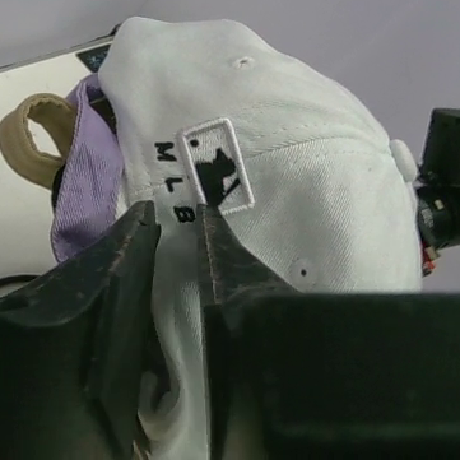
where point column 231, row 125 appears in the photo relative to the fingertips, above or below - above
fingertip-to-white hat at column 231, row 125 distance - 3.2 centimetres
